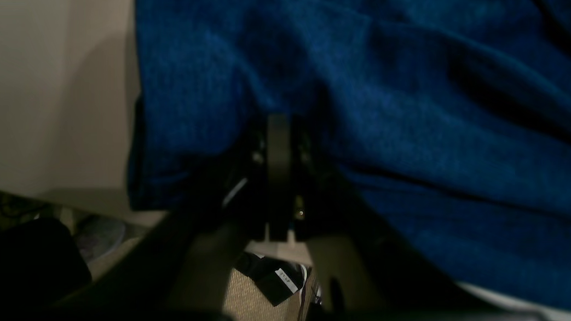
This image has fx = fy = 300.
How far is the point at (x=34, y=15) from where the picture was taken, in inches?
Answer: It's roughly 4.1 inches from the lens.
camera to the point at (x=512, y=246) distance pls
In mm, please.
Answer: Its depth is about 127 millimeters.
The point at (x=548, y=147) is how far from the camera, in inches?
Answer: Depth: 4.8 inches.
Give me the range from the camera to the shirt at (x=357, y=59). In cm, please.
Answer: Looks like 11.5 centimeters.
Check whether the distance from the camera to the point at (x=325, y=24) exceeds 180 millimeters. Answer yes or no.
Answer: No
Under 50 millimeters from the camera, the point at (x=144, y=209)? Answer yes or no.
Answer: No
